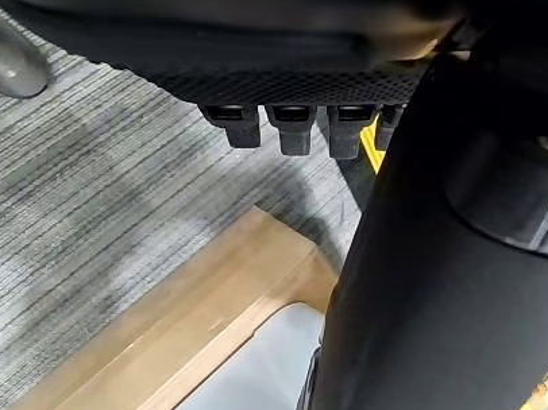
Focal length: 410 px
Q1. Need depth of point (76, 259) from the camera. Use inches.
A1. 21.8 inches

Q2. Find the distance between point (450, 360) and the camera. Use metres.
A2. 0.067 metres

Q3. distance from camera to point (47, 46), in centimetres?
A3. 48.1 centimetres

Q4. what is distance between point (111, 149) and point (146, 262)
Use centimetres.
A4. 15.9 centimetres

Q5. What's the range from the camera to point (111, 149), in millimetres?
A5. 534 millimetres

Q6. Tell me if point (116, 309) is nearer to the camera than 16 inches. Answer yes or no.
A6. no

